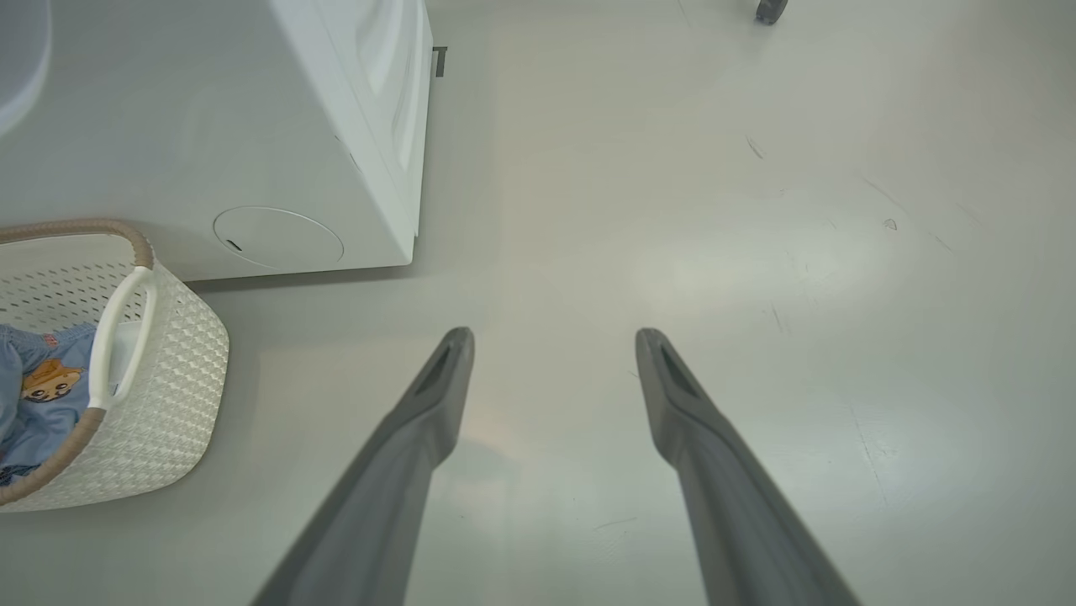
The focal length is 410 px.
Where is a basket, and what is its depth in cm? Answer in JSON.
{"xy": [84, 274], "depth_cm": 38.3}
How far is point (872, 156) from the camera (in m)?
0.559
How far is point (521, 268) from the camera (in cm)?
49.2
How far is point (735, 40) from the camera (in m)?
0.691
